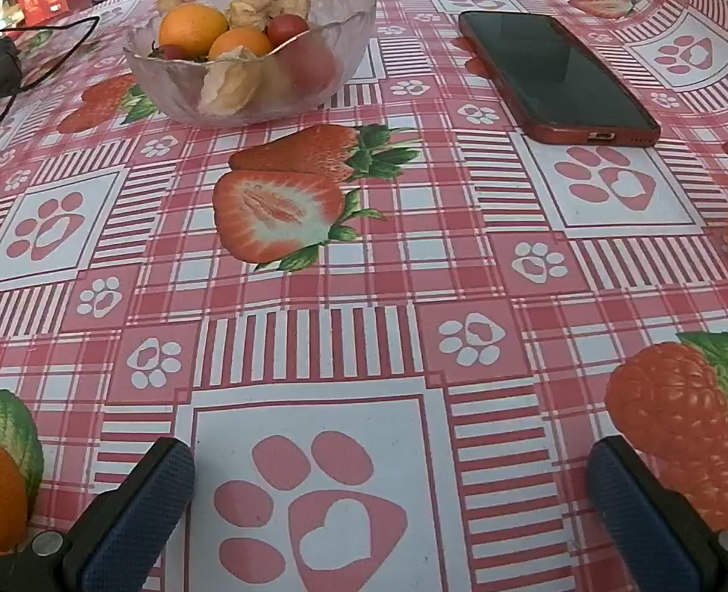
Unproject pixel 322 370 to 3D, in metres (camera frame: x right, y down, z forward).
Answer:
(-0.012, 0.021, 0.128)

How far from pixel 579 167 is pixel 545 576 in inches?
6.28

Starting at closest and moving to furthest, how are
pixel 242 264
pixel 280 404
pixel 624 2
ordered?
pixel 280 404, pixel 242 264, pixel 624 2

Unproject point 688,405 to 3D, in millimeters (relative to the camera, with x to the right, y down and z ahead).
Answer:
(97, 32, 112)

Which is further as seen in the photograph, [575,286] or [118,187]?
[118,187]

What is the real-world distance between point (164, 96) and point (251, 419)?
0.521 ft

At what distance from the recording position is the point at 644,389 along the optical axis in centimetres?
11.7

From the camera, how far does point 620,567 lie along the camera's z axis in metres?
0.09

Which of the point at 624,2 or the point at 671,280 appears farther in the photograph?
the point at 624,2

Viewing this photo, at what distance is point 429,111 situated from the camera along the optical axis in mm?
207

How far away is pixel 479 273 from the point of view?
5.75 inches

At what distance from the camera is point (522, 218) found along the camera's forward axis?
6.36 inches

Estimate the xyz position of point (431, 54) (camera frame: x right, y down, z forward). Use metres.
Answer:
(0.039, -0.144, 0.249)

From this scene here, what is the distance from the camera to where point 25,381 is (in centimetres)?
12.9

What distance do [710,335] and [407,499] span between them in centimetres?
11.5

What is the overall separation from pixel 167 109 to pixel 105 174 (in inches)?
1.70

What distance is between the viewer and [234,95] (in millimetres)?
179

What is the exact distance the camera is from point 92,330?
0.462 feet

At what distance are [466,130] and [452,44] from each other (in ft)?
0.35

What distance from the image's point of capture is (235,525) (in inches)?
4.00

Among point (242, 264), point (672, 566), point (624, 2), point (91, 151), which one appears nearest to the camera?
point (672, 566)

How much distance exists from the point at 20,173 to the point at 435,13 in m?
0.30

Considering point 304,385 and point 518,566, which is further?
point 304,385
